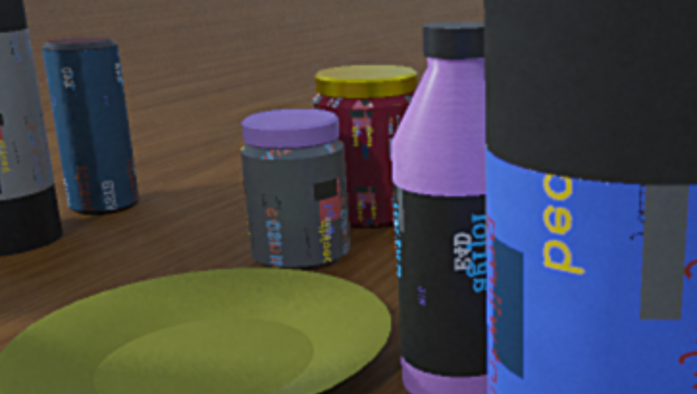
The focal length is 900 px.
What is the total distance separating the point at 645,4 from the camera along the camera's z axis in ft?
0.611

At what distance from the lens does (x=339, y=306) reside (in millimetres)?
505

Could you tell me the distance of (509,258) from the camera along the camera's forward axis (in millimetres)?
228

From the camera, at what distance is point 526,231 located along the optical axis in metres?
0.220

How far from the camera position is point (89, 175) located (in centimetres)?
74.1

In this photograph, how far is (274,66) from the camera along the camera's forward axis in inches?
61.54

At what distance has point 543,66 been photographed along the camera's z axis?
0.204m

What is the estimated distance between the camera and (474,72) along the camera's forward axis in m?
0.388

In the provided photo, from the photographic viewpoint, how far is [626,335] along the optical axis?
0.682 feet
